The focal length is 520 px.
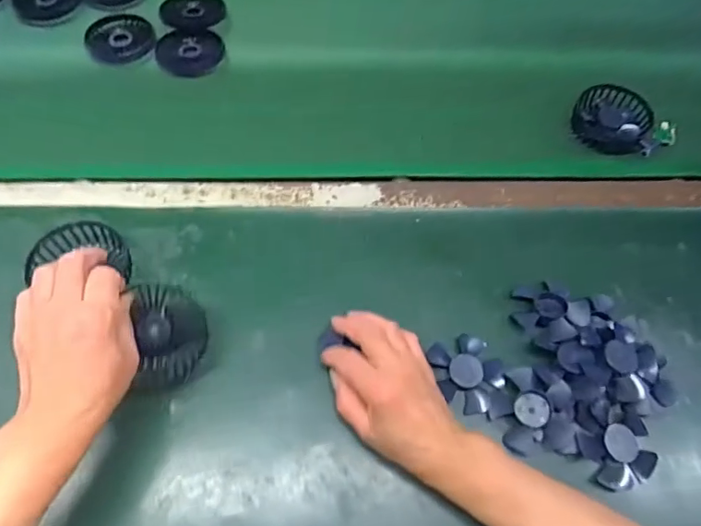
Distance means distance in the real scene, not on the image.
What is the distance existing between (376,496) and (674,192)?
0.47 metres

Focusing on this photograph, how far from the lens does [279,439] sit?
1.456 feet

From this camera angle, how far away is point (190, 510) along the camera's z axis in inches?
16.36

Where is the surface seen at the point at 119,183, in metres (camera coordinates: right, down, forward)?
(-0.252, -0.087, 0.563)

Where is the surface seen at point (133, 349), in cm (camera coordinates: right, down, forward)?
(-16.3, 6.5, 38.7)

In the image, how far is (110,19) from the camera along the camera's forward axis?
679 millimetres

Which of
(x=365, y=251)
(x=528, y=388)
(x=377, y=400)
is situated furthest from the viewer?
(x=365, y=251)

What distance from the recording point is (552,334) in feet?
1.60

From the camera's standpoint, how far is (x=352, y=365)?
42.7 centimetres

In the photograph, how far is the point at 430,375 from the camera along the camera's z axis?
440mm

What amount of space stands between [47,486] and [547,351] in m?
0.41

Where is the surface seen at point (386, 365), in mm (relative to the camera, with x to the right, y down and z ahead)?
(29, 83, 414)

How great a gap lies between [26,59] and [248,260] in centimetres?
41.8

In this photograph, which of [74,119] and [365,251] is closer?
[365,251]

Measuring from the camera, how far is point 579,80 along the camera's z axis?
666mm

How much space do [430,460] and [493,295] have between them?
0.19m

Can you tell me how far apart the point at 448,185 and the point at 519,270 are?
0.12 metres

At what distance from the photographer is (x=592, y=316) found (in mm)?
505

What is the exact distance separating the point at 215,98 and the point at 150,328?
345 mm

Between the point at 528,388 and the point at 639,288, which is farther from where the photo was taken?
the point at 639,288

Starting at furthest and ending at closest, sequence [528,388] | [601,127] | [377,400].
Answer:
[601,127] → [528,388] → [377,400]

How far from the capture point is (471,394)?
1.546 ft

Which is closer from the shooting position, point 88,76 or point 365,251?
point 365,251
